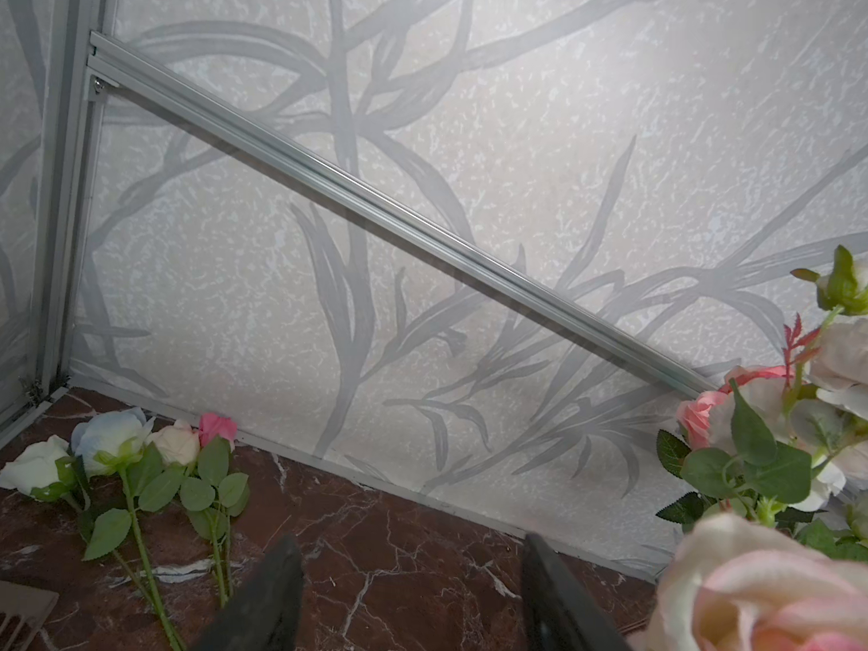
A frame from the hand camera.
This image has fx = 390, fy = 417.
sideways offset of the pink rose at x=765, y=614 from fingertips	right by 8.5cm
